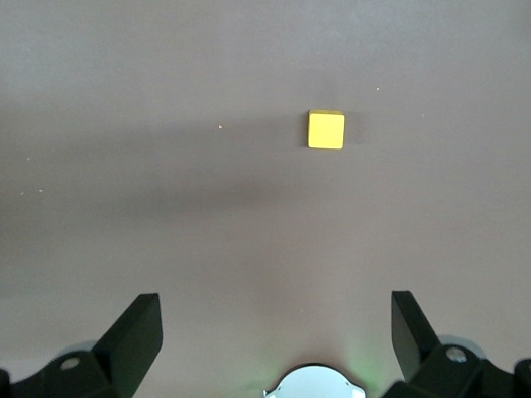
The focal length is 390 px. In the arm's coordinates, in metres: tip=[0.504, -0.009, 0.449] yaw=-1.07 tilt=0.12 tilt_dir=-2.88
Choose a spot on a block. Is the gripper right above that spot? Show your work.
Block: pixel (325, 122)
Where the gripper would land: (300, 128)
Gap right in the picture ≈ 0.037 m
Gap up in the picture ≈ 0.016 m
Picture right, in the arm's axes = (cos(yaw), sin(yaw)) = (cos(-1.07), sin(-1.07)) = (0.480, -0.877)
Picture up, in the arm's axes = (-sin(yaw), cos(yaw)) = (0.877, 0.480)
Move = gap right * picture right + gap up * picture up = 0.037 * (0.480, -0.877) + 0.016 * (0.877, 0.480) = (0.032, -0.025) m
New position = tip + move = (0.504, -0.009) + (0.032, -0.025) = (0.536, -0.034) m
Distance to move = sqrt(0.032^2 + (-0.025)^2) = 0.041 m
Lined up (within 0.02 m)? 0.041 >= 0.02, so no
